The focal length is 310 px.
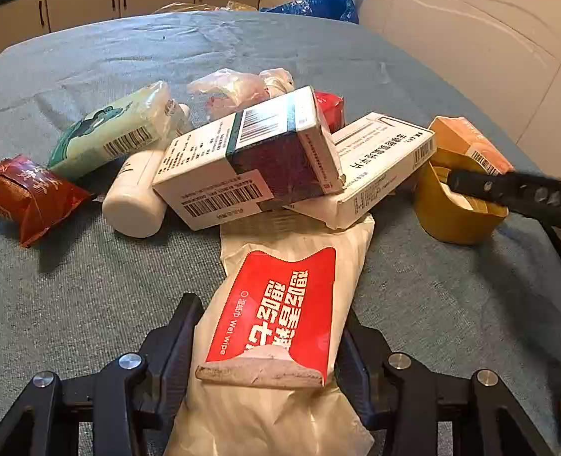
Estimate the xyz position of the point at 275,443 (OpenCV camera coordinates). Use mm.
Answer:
(0, 60, 71)

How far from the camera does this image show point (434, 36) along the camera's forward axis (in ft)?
1.67

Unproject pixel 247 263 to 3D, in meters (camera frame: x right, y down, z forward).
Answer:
(-0.012, 0.013, 0.112)

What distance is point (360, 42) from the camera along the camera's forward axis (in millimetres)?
438

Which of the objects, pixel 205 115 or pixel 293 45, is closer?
pixel 205 115

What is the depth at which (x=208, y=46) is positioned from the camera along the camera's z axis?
0.31m

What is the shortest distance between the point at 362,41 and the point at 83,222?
0.51m

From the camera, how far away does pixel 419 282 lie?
0.15 meters

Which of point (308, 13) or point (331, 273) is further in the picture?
point (308, 13)

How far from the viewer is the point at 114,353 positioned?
104 millimetres

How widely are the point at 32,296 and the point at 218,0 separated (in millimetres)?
1577

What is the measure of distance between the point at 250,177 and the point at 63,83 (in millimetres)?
258

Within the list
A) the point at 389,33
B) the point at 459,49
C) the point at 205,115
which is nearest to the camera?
the point at 205,115

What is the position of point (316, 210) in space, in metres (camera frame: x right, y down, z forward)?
(0.015, -0.007, 0.130)

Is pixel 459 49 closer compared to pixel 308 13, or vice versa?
pixel 459 49

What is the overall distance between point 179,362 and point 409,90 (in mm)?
378

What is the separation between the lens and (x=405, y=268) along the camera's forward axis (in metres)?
0.16

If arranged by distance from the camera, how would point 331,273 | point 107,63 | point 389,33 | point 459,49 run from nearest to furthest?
point 331,273 → point 107,63 → point 459,49 → point 389,33

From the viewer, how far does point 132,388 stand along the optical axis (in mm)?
63

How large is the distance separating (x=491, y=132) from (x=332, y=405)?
1.309 ft

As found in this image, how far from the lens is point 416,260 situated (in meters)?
0.17

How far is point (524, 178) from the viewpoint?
11.9 cm

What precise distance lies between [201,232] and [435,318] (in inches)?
5.07
